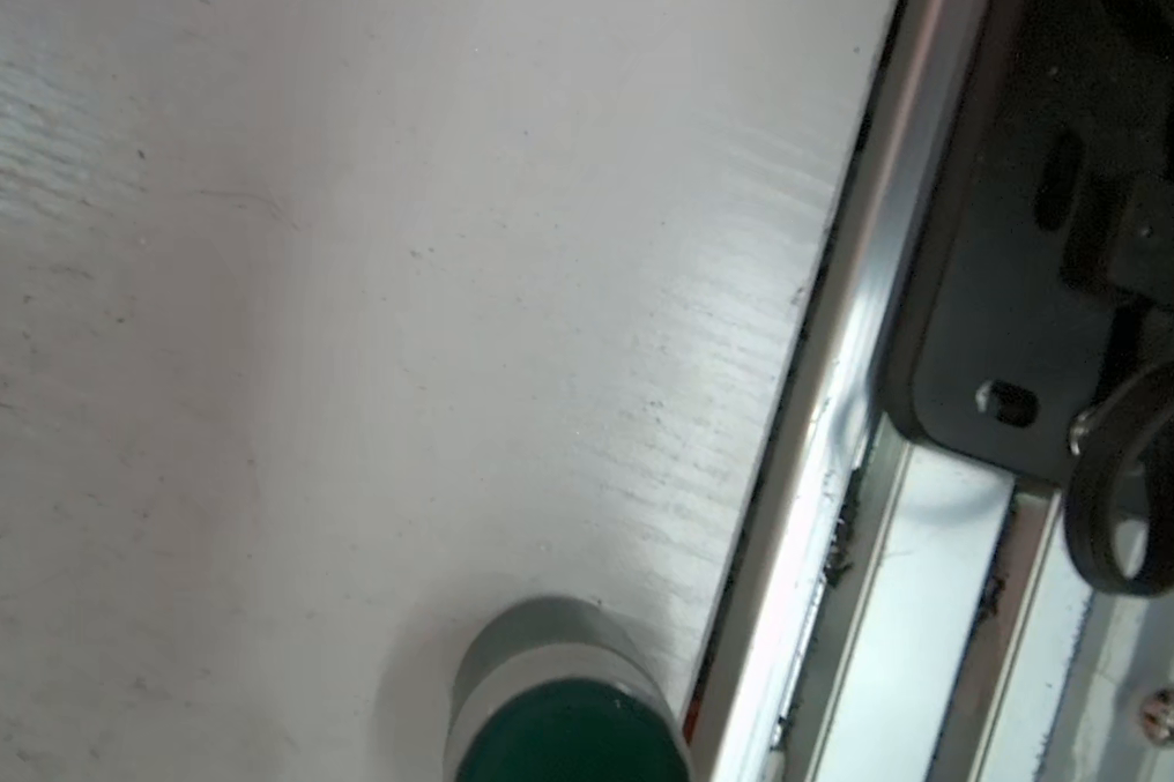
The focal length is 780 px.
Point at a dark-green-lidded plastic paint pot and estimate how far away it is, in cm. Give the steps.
Pixel: (562, 757)
Endpoints: (446, 765), (688, 765)
Apparent size = 688 - 446 = 242 px
Actual size ≈ 3.1 cm
Depth = focal length · actual size / apparent size = 780 · 3.1 / 242 = 10.0 cm
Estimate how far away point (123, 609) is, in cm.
12.5
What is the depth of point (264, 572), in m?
0.127
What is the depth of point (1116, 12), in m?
0.126
